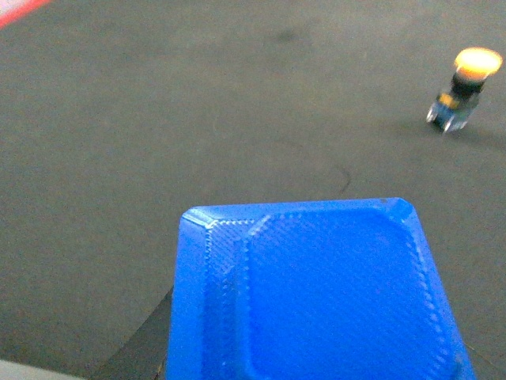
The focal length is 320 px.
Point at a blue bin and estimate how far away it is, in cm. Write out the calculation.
Location: (255, 276)
Endpoints: (174, 289), (443, 289)
Apparent span = 443 - 174 = 269 px
Physical span ≈ 5.3 cm
Depth = focal length * physical span / apparent span = 320 * 5.3 / 269 = 6.3 cm
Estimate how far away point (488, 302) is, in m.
0.241
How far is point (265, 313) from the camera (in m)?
0.062
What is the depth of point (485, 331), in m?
0.228
